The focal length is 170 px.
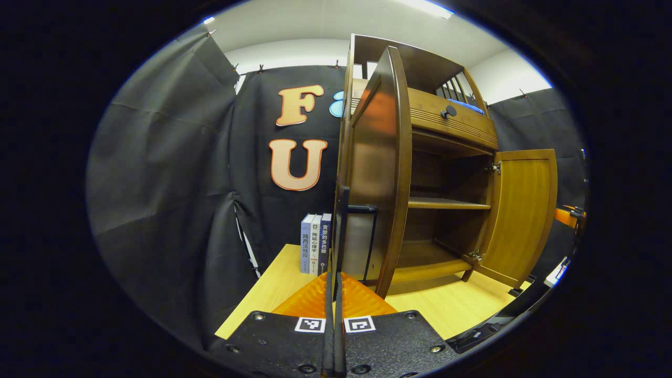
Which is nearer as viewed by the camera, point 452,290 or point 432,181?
point 452,290

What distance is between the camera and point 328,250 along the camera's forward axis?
0.633m

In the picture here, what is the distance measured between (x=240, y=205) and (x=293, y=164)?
1.387 ft

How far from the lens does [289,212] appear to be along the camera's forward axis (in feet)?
3.179

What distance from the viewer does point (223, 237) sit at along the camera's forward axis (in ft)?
2.417

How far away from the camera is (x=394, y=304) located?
41.0cm

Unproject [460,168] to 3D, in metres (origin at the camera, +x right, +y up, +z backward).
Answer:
(0.593, 0.122, -0.634)

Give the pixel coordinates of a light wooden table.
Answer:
[451, 310]

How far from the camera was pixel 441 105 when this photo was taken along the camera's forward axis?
1.278 ft

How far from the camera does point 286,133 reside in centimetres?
88.5

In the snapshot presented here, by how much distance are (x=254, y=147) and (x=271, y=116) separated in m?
0.236

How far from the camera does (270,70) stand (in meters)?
0.829

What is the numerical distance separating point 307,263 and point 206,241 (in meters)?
0.527

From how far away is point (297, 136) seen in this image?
89.0cm

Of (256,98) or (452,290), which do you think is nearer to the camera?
(452,290)

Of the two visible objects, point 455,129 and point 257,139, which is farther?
point 257,139

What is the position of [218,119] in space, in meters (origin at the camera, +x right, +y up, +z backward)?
(-0.635, 0.436, -0.670)

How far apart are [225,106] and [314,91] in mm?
550
